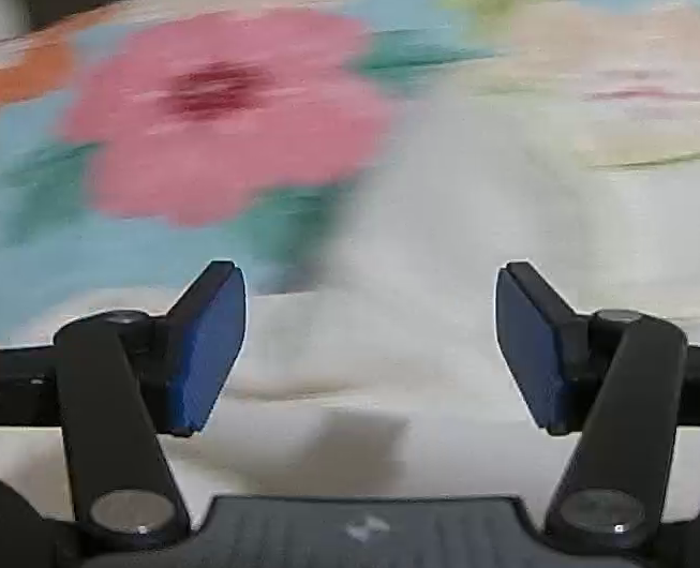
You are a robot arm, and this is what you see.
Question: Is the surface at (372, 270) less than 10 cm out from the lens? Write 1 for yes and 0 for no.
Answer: 0

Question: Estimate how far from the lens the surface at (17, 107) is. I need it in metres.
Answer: 0.391 m

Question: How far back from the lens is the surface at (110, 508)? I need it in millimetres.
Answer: 69 mm

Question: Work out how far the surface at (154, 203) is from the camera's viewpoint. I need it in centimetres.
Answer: 32.3 cm

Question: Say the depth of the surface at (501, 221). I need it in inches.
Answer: 10.2 in

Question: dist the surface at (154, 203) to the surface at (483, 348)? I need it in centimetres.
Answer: 16.1 cm

